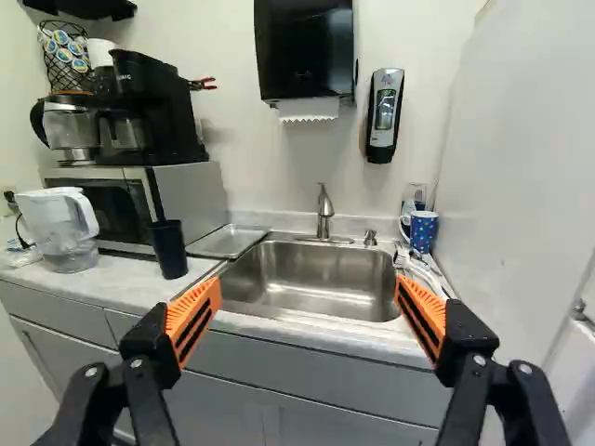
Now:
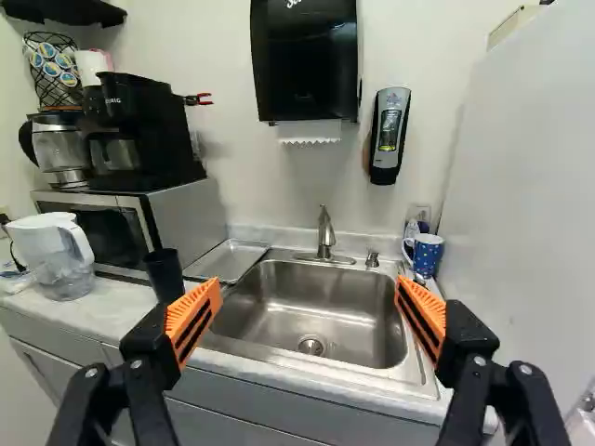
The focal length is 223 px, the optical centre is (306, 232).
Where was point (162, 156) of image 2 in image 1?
[167, 135]
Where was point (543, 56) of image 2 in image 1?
[520, 18]
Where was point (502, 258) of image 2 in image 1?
[492, 209]
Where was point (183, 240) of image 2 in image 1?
[186, 218]
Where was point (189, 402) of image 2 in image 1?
[189, 368]
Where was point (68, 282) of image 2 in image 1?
[71, 257]
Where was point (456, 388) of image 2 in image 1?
on the gripper
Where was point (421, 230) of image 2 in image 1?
[417, 208]
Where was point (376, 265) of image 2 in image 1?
[375, 244]
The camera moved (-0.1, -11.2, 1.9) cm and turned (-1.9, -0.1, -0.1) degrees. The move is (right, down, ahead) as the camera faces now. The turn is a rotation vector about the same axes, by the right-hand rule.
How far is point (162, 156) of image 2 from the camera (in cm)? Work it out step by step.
Match in image 1: (167, 135)
Lens distortion: small
Corrected for the turn = (167, 135) rotated by (1.9, 0.1, 0.1) degrees = (166, 126)
Disparity in y = 126 - 156 = -30 px
Pixels from centre = 126 - 232 = -106 px
Depth = (focal length * move down - pixels from centre * move ahead) / disparity = (223 * (-11.2) - (-106) * 1.9) / (-30) = (-2497.6 - (-201.4)) / (-30) = -2296.2 / (-30) = 76.5 cm
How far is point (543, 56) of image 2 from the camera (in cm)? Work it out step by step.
Match in image 1: (520, 18)
Lens distortion: too large to triangulate
Estimated depth: about 35.1 cm
